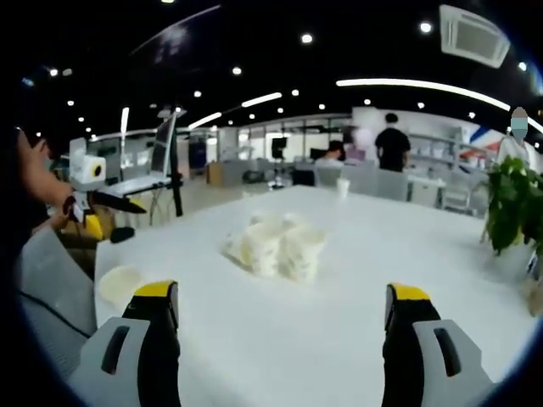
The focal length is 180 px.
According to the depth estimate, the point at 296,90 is 3.51 meters from the camera.
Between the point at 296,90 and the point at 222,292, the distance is 4.32 meters.
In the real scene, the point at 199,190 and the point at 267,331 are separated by 5.21 meters, point to point.
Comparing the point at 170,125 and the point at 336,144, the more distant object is the point at 336,144.
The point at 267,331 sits 0.20 meters from the camera.
